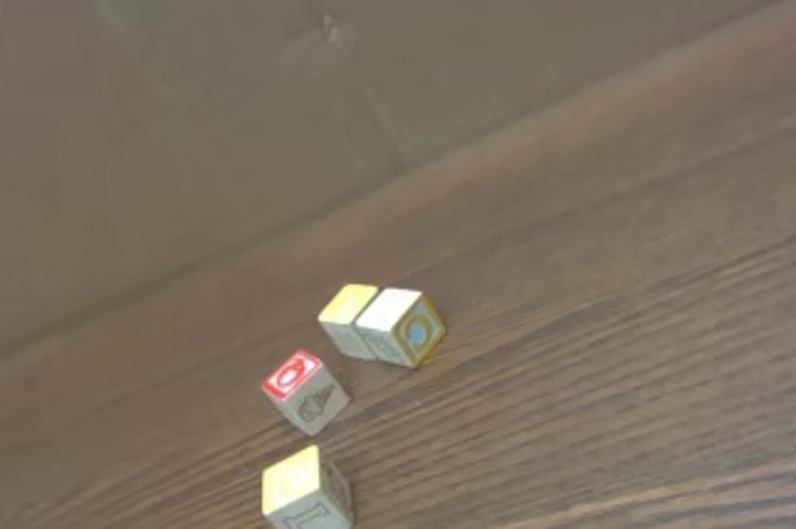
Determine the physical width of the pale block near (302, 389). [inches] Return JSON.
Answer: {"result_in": 1.5}
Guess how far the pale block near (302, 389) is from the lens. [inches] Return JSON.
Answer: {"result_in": 16.6}
